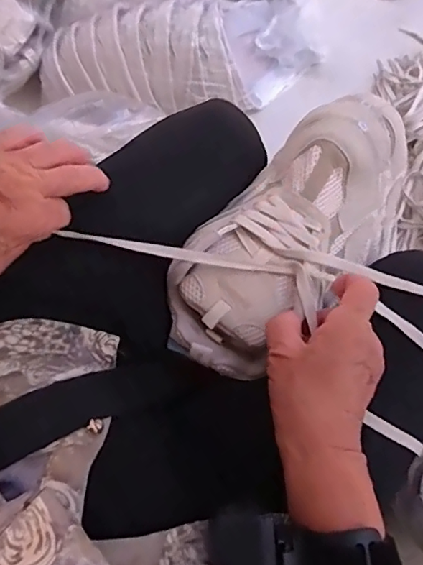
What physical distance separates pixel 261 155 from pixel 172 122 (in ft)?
0.27

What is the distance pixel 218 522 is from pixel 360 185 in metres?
0.27

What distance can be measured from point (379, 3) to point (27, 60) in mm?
612

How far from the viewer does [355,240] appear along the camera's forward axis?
40.9cm

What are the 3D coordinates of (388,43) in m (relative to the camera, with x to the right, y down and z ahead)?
(0.308, -0.416, 0.880)

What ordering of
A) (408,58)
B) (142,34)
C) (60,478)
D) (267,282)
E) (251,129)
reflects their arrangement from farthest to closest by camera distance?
(408,58)
(142,34)
(251,129)
(267,282)
(60,478)

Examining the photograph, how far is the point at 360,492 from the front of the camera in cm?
26.7

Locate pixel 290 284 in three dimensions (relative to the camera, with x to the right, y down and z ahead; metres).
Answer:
(0.058, 0.001, 0.376)

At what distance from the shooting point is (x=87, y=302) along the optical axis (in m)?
0.46

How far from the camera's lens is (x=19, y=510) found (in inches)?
7.88

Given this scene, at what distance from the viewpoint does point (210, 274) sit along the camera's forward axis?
386mm

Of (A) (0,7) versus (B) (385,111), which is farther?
(A) (0,7)

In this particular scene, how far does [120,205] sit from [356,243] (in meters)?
0.19

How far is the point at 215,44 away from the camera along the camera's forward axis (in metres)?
0.76

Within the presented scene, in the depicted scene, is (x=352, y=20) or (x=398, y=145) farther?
(x=352, y=20)

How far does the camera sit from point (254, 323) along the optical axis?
0.38 meters

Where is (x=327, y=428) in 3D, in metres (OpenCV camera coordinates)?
(0.065, 0.082, 0.287)

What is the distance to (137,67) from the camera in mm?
767

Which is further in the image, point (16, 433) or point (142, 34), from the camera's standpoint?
point (142, 34)

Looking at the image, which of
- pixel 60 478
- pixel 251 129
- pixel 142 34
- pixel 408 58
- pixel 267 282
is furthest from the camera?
pixel 408 58

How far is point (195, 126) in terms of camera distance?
440 mm

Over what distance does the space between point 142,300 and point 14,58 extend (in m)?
0.57

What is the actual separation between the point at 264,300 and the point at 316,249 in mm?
54
